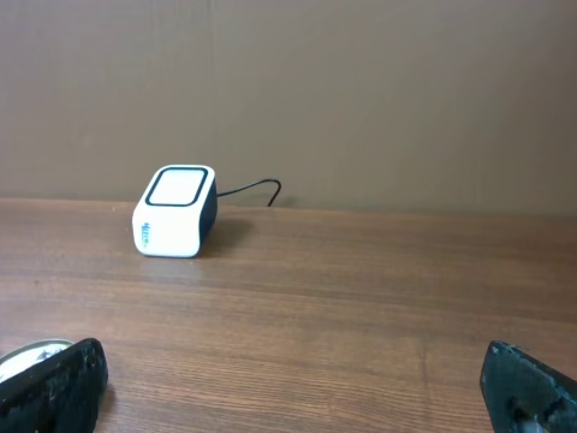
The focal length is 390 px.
1. To centre the round tin at column 31, row 354 by extending the frame, which side should I extend, left or right?
a. left
b. right
a
2. If the round tin at column 31, row 354 is the target, which direction of camera turn would correct the aim, left or right?
a. right
b. left
b
